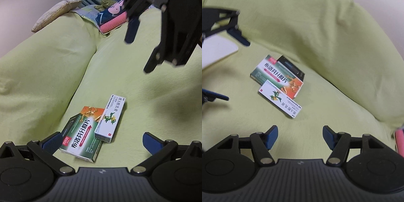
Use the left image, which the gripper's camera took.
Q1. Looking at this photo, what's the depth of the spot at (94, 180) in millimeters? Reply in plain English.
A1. I'd say 50 millimetres.

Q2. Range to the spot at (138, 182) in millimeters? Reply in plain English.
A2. Approximately 47 millimetres.

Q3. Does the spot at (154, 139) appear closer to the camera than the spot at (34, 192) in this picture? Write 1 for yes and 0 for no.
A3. 0

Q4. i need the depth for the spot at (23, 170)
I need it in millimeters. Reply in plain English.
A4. Roughly 49 millimetres from the viewpoint.

